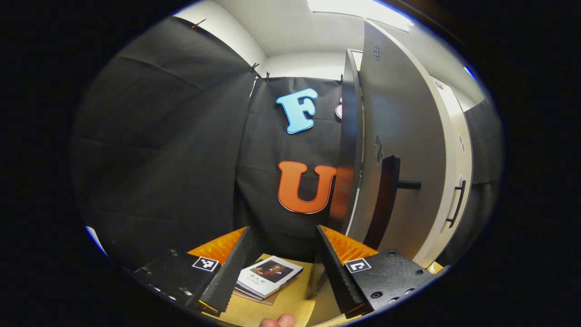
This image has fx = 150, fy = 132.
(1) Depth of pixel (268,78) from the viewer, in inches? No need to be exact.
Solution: Around 34 inches.
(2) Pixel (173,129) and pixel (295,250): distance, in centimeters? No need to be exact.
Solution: Around 90 centimeters.
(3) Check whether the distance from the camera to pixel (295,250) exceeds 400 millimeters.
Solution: Yes.
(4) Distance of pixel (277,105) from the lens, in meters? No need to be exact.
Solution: Around 0.82 meters.
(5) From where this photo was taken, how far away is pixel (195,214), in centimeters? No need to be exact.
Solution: Around 51 centimeters.
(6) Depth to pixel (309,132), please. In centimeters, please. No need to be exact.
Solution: Around 75 centimeters.
